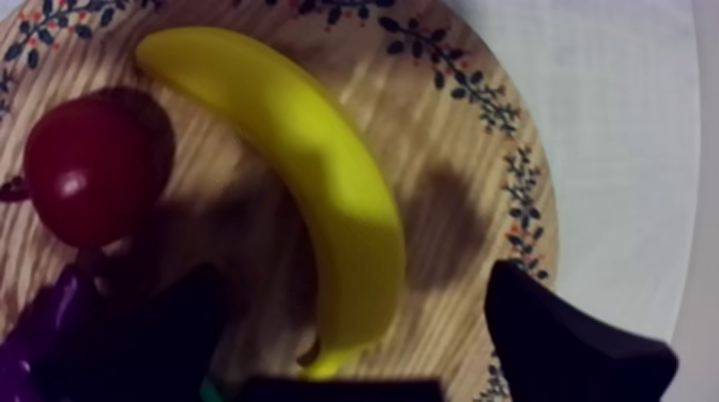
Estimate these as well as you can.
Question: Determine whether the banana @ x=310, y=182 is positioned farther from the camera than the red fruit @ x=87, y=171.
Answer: Yes.

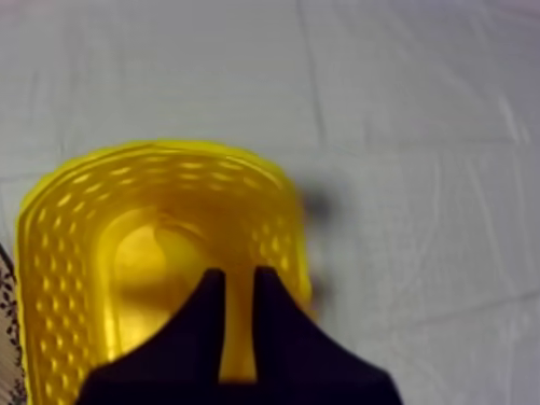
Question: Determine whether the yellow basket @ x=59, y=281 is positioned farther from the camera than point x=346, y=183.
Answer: No.

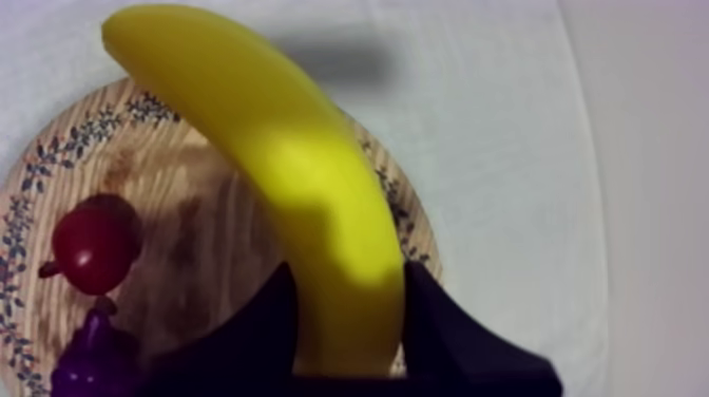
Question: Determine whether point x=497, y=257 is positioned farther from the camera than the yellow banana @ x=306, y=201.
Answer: Yes.

